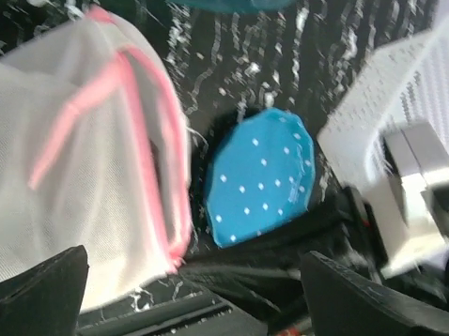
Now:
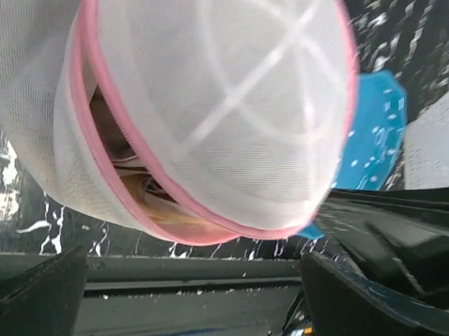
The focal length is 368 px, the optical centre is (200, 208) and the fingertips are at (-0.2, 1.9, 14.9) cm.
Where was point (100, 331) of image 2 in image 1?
out of view
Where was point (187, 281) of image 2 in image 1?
[160, 323]
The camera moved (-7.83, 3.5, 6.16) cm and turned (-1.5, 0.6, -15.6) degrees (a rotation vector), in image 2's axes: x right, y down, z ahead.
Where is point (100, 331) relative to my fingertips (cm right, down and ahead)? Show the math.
Match in image 1: out of view, so can't triangulate
Depth ≈ 35.7 cm
Right of the camera ≈ -9.7 cm
Down from the camera ≈ 12.1 cm
Offset = (right, down, depth) − fingertips = (-9.7, 12.1, 35.7) − (-0.2, 1.9, 14.9) = (-9.5, 10.2, 20.8) cm
Between the fingers? no
